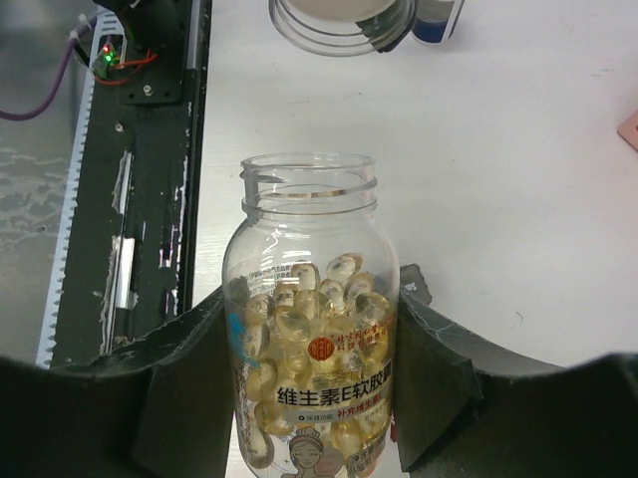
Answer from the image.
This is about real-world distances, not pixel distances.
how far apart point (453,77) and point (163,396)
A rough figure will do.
Roughly 0.46 metres.

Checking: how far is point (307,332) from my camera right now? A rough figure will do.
Roughly 0.09 metres.

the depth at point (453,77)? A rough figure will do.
Roughly 0.44 metres.

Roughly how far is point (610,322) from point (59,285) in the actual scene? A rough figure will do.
Roughly 0.52 metres.

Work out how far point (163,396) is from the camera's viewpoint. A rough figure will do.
Roughly 0.07 metres.

